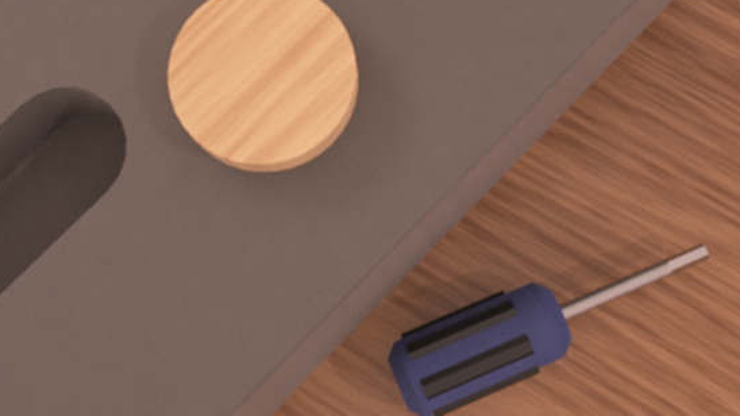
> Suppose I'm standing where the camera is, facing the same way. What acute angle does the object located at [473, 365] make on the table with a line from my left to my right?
23°.
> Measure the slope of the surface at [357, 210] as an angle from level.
0°.
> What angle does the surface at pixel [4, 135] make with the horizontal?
90°.
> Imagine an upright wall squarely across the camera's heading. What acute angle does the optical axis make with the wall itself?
9°.
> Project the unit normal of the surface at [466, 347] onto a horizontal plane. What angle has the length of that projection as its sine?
8°.
